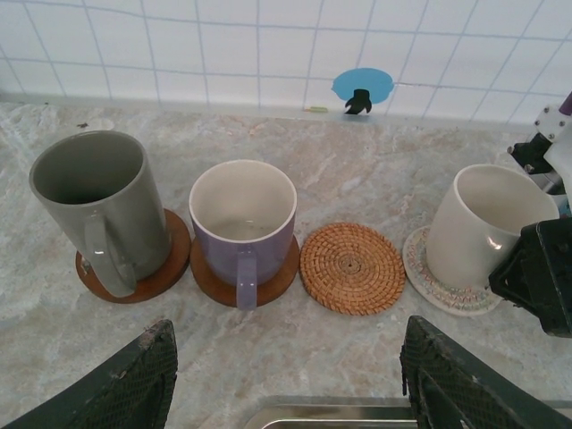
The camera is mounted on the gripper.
<question>Which is farther from the spot the photo was taken from, the pale coaster at [447, 299] or the surface at [46, 81]?</question>
<answer>the surface at [46, 81]</answer>
<question>how far the purple mug at [243, 219] from the pale coaster at [447, 299]
(Unit: m) Round it.</question>
<answer>0.21 m</answer>
<question>I'd like the distance from the camera to the purple mug at [243, 219]. (Unit: m) Round it.</question>
<answer>0.36 m</answer>
